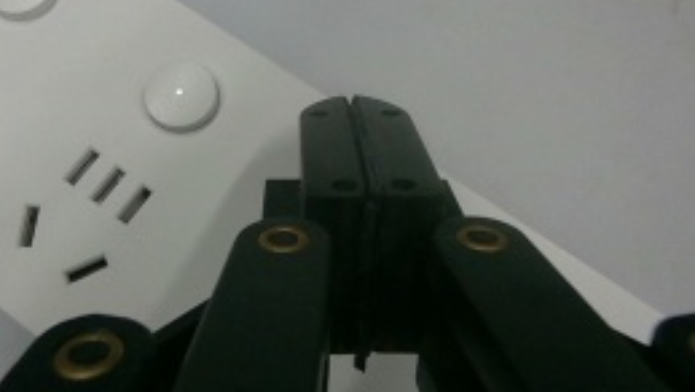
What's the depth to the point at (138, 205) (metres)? 0.107 m
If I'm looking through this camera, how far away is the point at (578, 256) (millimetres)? 144 mm
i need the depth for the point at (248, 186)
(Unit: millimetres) 110 mm
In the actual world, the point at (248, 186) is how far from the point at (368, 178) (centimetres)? 3.1 cm
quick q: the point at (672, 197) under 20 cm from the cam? Yes
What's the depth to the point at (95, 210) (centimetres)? 10.6 cm
